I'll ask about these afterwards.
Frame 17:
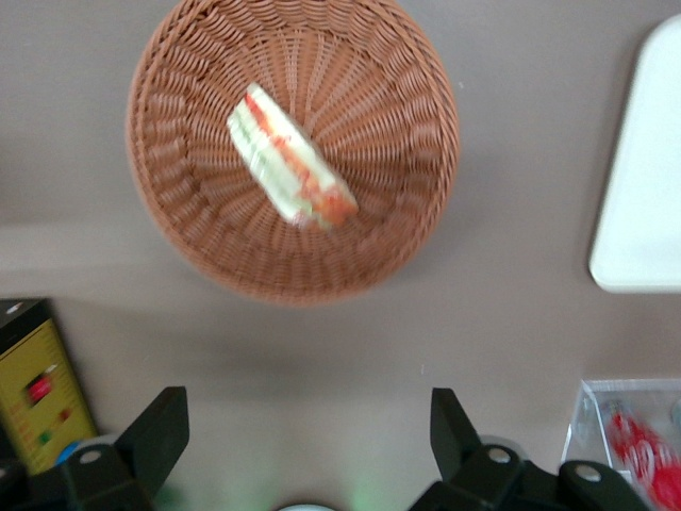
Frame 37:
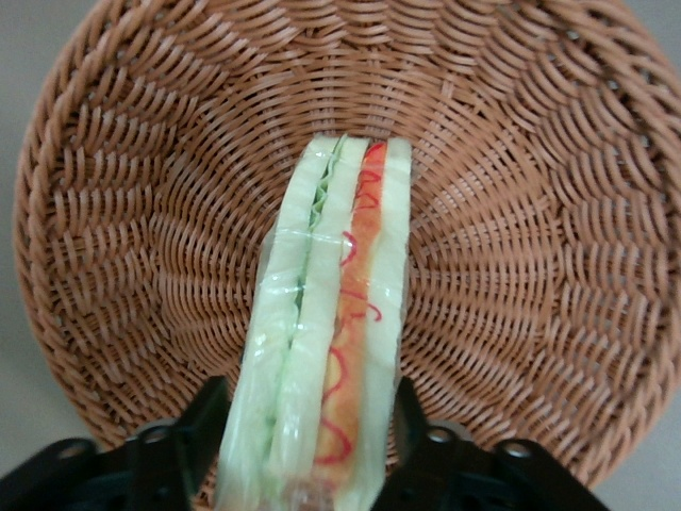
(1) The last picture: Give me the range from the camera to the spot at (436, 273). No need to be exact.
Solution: From the look of it, the spot at (436, 273) is 21 cm from the camera.
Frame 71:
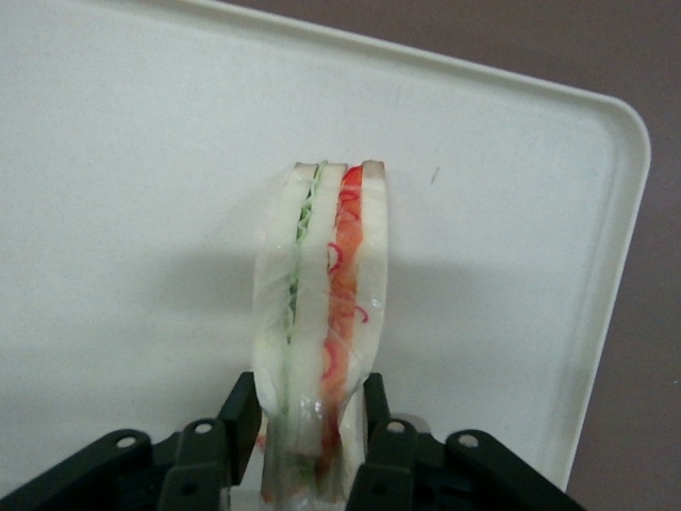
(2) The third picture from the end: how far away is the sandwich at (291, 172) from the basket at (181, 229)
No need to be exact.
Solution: Between the basket at (181, 229) and the sandwich at (291, 172), the distance is 15 cm.
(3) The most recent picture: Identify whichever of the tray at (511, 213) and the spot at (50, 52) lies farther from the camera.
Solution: Between the tray at (511, 213) and the spot at (50, 52), the greater distance from the camera belongs to the tray at (511, 213).
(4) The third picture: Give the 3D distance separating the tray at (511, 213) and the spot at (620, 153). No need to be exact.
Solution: The spot at (620, 153) lies at a distance from the tray at (511, 213) of about 7 cm.
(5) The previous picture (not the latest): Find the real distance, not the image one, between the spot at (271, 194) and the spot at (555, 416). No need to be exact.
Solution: The actual distance between the spot at (271, 194) and the spot at (555, 416) is close to 18 cm.
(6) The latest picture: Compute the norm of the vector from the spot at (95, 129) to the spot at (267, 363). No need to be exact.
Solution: The 3D distance between the spot at (95, 129) and the spot at (267, 363) comes to 14 cm.
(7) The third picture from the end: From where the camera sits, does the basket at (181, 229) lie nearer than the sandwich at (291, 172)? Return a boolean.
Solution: False
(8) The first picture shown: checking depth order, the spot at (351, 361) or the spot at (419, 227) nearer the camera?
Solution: Of the spot at (351, 361) and the spot at (419, 227), the shallower in depth is the spot at (419, 227).
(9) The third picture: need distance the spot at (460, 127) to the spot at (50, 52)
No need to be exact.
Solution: The spot at (460, 127) and the spot at (50, 52) are 19 cm apart.
